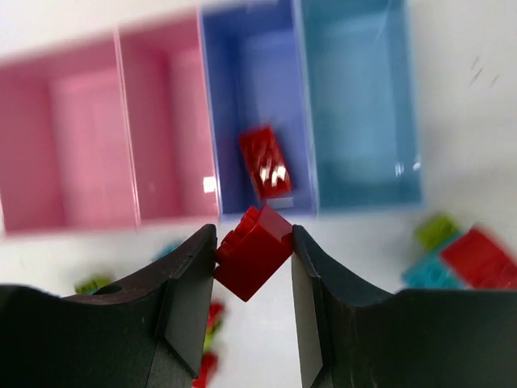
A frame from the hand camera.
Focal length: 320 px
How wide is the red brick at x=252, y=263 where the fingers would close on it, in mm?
My estimate is 25mm.

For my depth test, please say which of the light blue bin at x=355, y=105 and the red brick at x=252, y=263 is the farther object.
It's the light blue bin.

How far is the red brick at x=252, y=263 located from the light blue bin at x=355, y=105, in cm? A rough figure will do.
Roughly 21cm.

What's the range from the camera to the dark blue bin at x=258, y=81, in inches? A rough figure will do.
The depth is 12in.

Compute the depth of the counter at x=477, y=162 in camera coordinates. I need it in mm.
That's 267mm.

